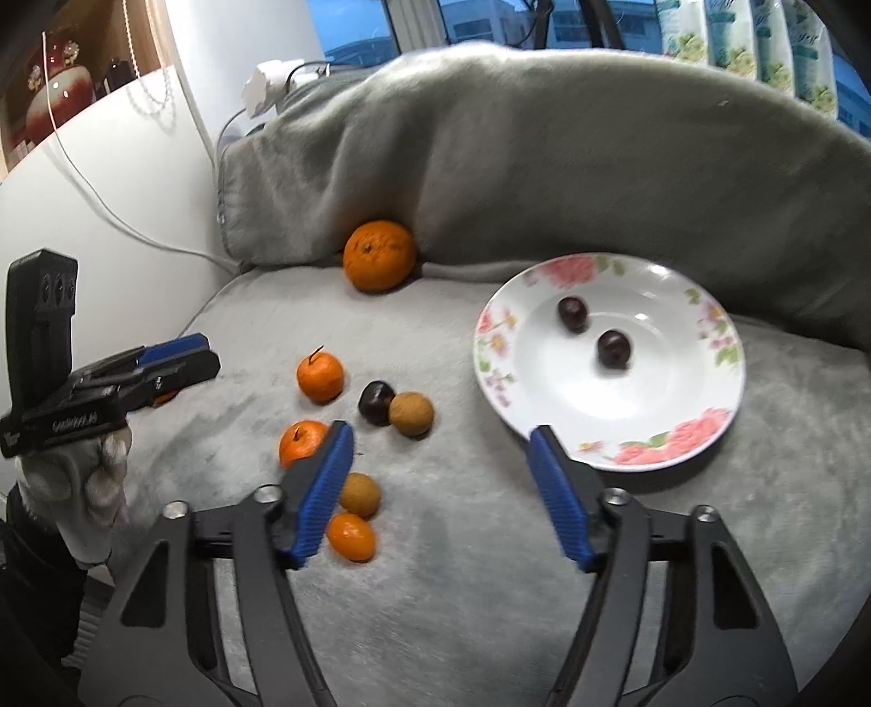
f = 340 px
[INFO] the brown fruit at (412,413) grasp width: 0.03 m
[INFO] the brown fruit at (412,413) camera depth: 0.19 m
